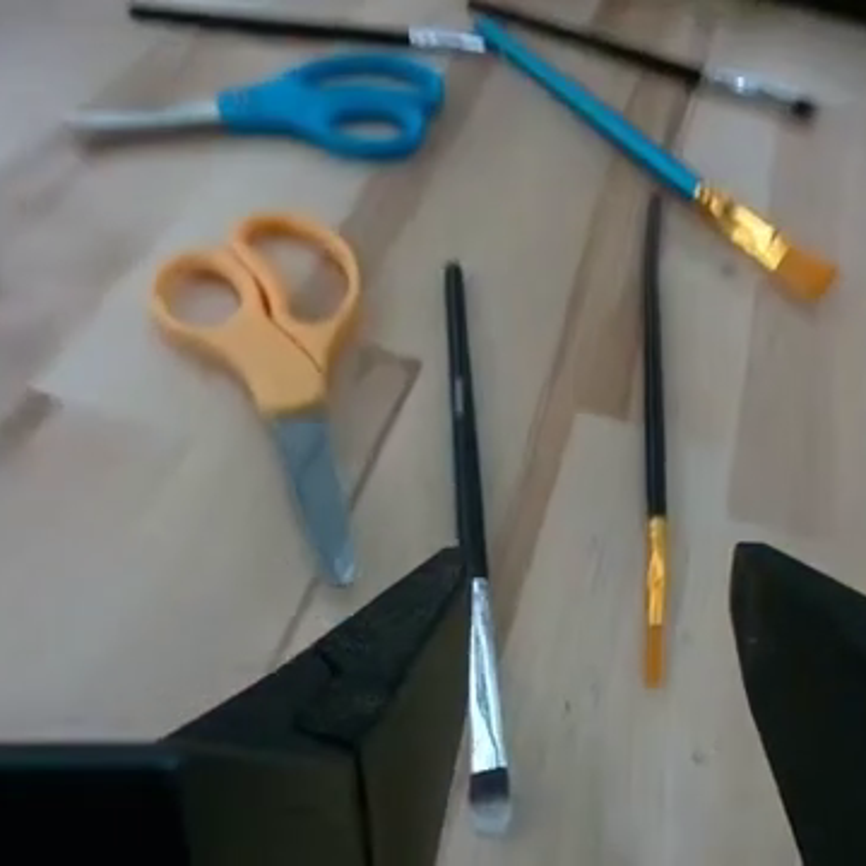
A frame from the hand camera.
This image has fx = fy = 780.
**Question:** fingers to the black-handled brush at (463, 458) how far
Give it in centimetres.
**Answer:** 8.9 cm in a straight line.

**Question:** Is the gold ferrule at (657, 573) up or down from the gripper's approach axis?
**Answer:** For pointing at the gold ferrule at (657, 573), the required vertical shift in the end effector's frame is down.

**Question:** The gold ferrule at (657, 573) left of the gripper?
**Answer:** no

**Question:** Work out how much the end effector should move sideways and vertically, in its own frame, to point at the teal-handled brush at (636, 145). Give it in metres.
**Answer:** Move the gripper 0.026 m to the right and 0.060 m up.

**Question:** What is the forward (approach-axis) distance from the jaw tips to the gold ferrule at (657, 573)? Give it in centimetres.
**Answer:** 6.5 cm from the fingertips.

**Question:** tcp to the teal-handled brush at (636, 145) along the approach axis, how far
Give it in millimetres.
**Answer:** 200 mm forward.

